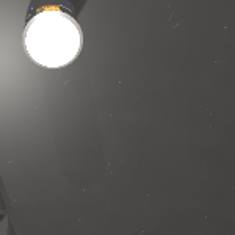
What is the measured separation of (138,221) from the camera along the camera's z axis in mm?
714

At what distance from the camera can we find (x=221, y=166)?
0.684 meters

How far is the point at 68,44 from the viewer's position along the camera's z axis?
406 mm

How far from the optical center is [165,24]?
1.780ft

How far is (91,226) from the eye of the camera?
703mm

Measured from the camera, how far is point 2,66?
1.735 ft

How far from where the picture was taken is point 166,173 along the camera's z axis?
668mm
